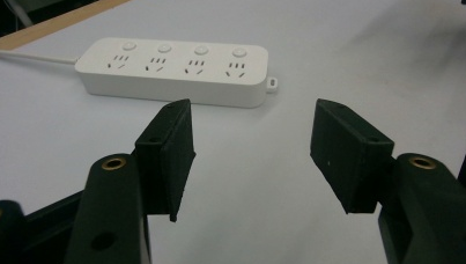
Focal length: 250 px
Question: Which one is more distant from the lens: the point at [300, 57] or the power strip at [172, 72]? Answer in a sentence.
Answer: The point at [300, 57] is the farther one.

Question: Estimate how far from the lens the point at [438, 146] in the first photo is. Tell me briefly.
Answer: Around 8.7 inches.

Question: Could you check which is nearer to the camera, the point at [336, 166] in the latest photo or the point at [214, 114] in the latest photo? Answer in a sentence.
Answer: The nearer one is the point at [336, 166] in the latest photo.

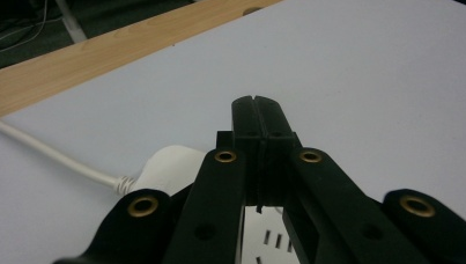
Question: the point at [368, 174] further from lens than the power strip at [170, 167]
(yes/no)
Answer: Yes

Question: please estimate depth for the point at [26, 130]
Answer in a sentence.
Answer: The depth is 8.1 inches.

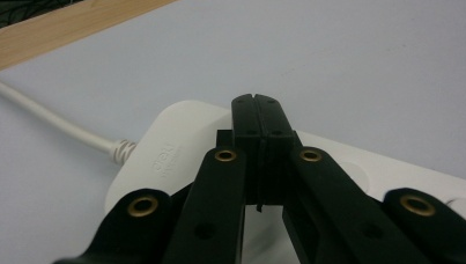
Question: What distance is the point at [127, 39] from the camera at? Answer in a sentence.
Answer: It's roughly 7.9 inches from the lens.

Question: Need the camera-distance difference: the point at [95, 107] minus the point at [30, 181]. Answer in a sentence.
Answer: The point at [95, 107] sits 1.1 inches further back.

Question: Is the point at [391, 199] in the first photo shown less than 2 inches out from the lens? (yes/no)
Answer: No

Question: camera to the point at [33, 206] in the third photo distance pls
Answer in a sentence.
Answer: The depth is 5.0 inches.

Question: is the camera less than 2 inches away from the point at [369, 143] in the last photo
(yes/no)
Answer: No

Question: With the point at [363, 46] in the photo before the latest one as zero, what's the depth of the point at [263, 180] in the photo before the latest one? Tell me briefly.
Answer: -8.0 inches.

